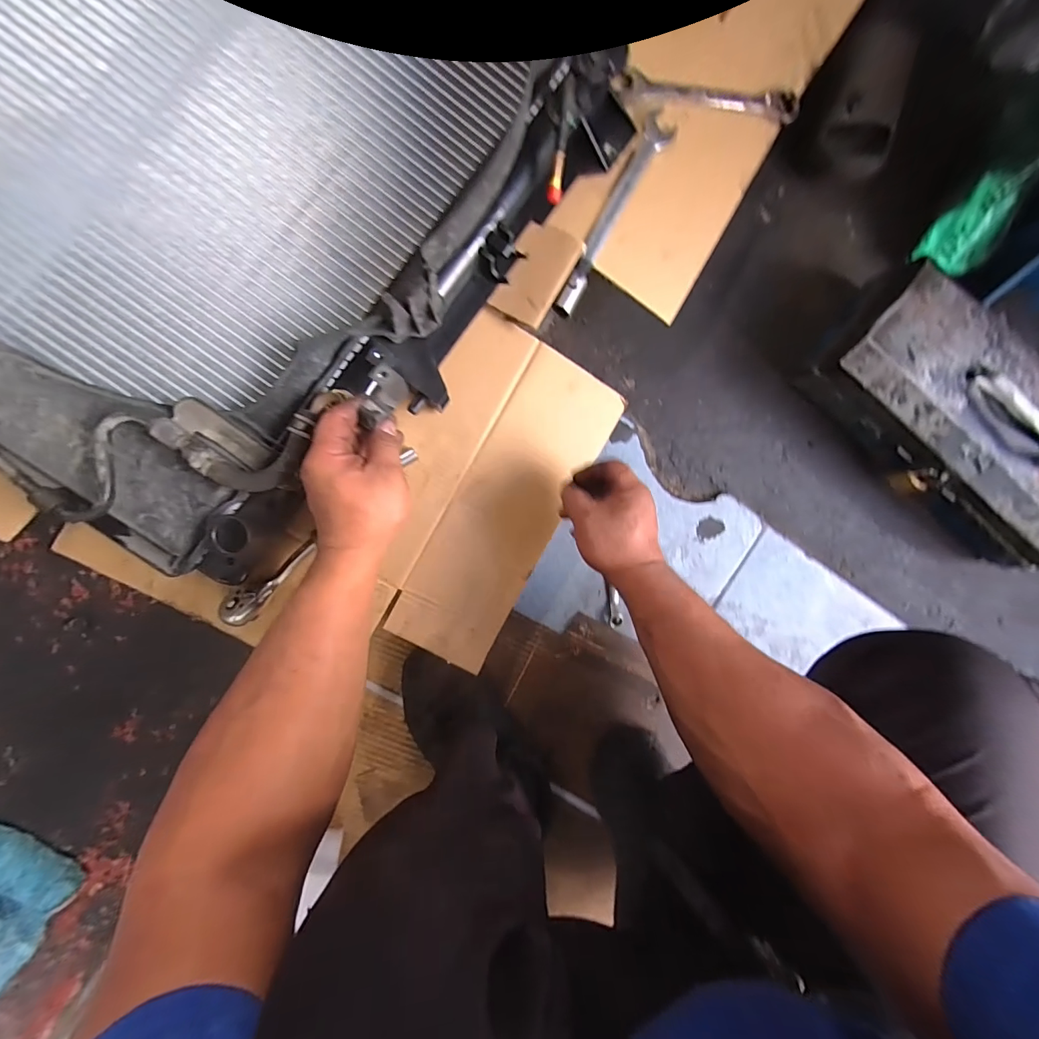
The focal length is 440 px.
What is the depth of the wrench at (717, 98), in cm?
48.6
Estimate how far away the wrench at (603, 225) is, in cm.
47.6
